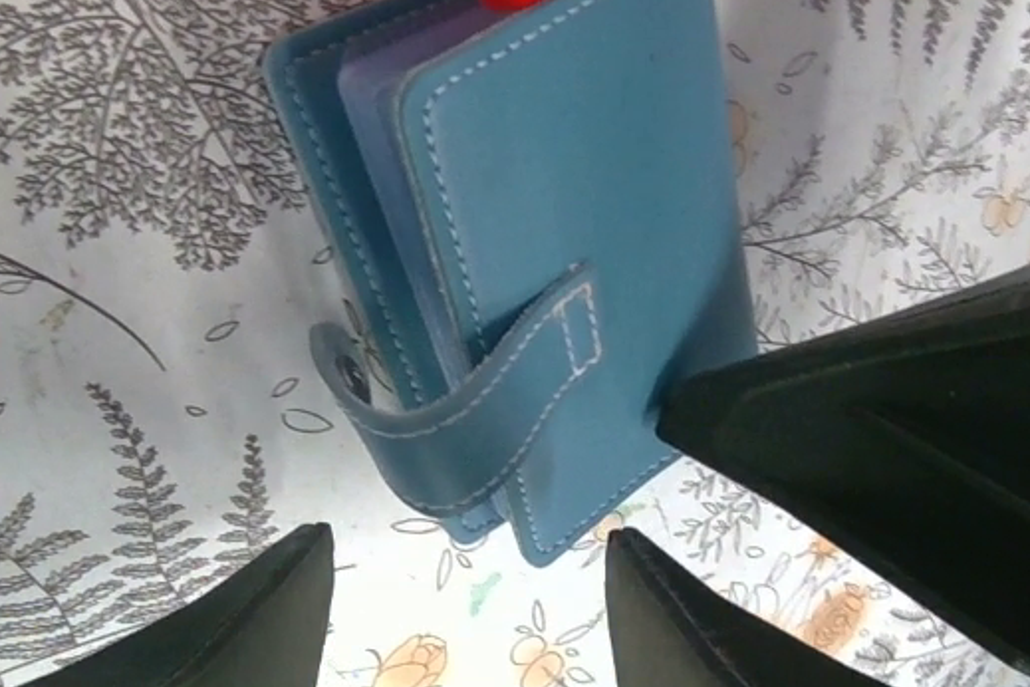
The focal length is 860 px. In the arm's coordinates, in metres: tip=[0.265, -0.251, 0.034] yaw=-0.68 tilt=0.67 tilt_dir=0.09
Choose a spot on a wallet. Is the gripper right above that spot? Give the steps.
Wallet: pixel (511, 136)
Going straight down, the gripper lands at: (400, 473)
Error right in the image ≈ 0.005 m
Error up in the image ≈ 0.067 m
Image right, in the arm's axes = (cos(yaw), sin(yaw)) = (cos(-0.68), sin(-0.68)) = (0.778, -0.629)
Image up, in the arm's axes = (-sin(yaw), cos(yaw)) = (0.629, 0.778)
Move = error right · image right + error up · image up = 0.005 · (0.778, -0.629) + 0.067 · (0.629, 0.778) = (0.046, 0.049) m
Target = tip + move = (0.265, -0.251) + (0.046, 0.049) = (0.311, -0.202) m
Length of the move = √(0.046² + 0.049²) = 0.067 m
Lined up (within 0.02 m)? 0.067 ≥ 0.02, so no
